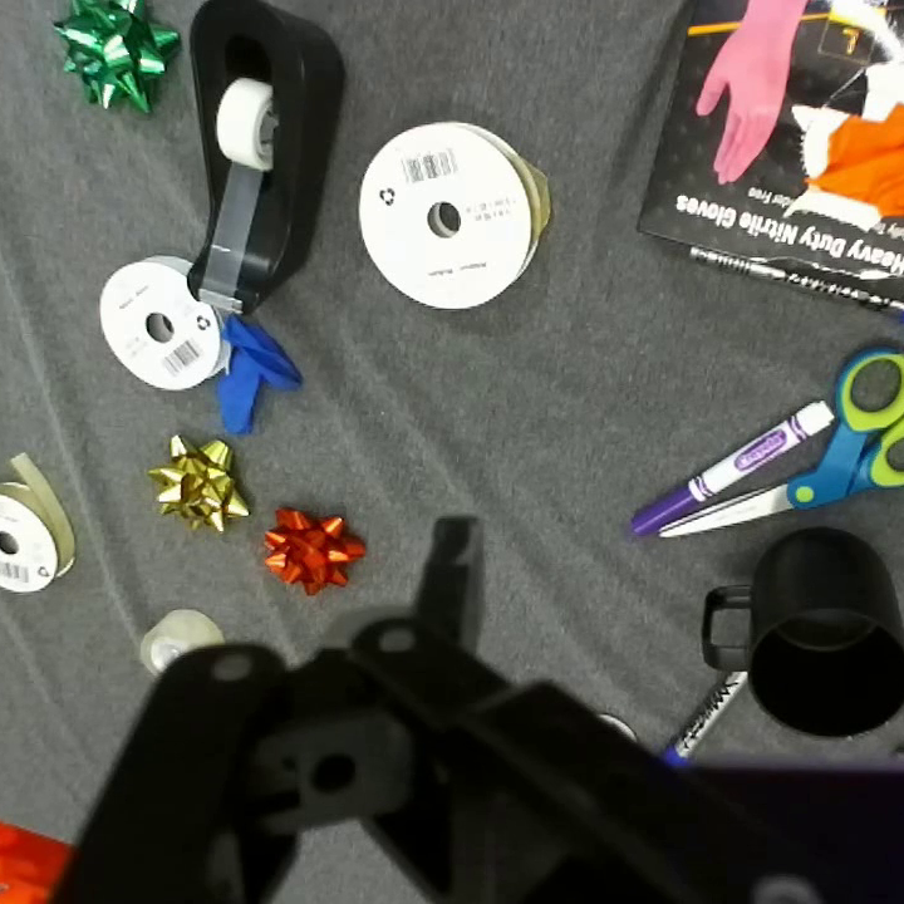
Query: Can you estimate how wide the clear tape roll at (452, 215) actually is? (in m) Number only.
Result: 0.106
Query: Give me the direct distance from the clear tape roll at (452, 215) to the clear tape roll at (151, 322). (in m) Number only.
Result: 0.228
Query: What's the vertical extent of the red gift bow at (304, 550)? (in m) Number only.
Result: 0.026
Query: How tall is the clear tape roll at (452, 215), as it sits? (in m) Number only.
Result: 0.019
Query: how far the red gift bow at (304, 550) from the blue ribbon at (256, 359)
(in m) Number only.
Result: 0.138
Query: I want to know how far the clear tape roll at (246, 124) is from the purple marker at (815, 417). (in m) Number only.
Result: 0.357
